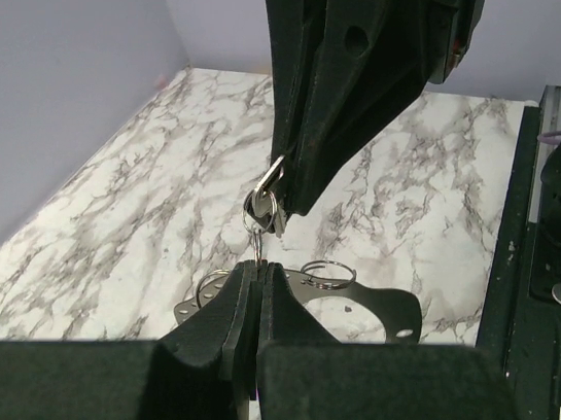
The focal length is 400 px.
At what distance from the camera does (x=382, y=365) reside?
0.105 feet

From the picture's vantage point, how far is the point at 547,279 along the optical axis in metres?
0.450

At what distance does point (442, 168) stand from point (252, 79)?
0.449m

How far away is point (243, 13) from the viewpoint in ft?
2.679

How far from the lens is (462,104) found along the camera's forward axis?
2.245 ft

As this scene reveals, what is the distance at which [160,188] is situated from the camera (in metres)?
0.678

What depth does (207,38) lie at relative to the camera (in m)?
0.902

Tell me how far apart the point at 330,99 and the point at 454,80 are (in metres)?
0.681

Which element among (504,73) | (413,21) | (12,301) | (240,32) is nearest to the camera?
(413,21)

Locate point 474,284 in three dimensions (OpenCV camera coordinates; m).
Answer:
(0.226, 0.087, 0.467)

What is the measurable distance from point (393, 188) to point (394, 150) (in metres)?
0.083

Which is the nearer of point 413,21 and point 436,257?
point 413,21

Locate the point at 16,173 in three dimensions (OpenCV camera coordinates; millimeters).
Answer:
(-440, -61, 668)

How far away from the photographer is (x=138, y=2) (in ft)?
2.646

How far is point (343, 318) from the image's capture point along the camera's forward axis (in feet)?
1.534

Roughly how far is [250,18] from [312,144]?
0.754 meters

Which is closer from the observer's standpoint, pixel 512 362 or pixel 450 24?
pixel 450 24

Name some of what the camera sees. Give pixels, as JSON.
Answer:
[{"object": "thin silvery wire keyring", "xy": [255, 245]}]
